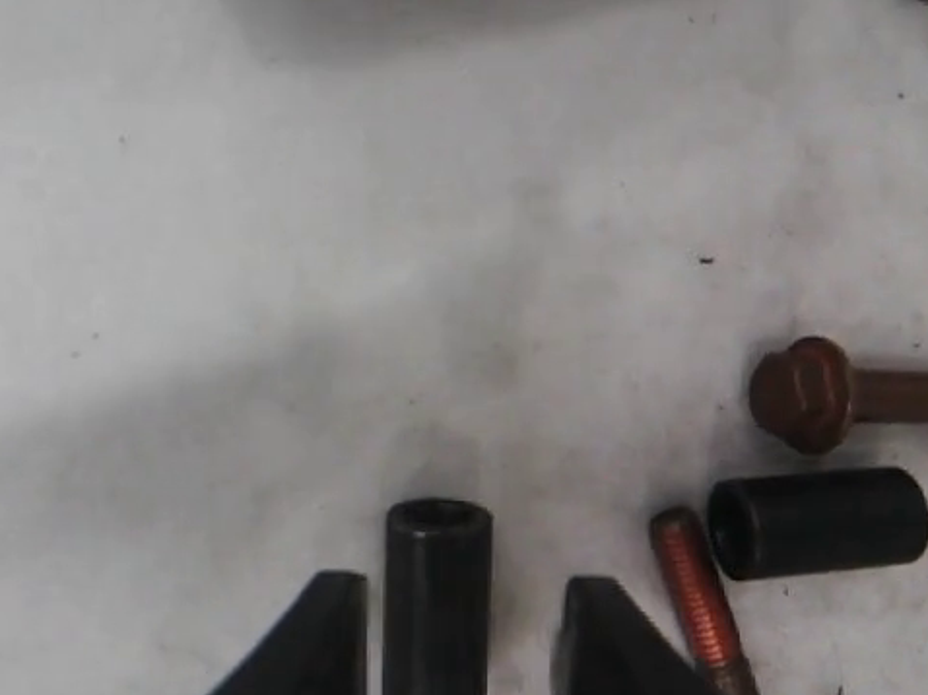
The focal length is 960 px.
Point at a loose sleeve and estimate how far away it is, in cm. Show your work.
Location: (437, 614)
Edges: (382, 613), (491, 617)
Apparent size = sqrt((491 - 382)**2 + (617 - 613)**2) = 109 px
Actual size ~ 1.8 cm
Distance = focal length * actual size / apparent size = 960 * 1.8 / 109 = 15.9 cm
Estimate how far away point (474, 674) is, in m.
0.154
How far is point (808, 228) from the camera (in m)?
0.170
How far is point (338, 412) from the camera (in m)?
0.157
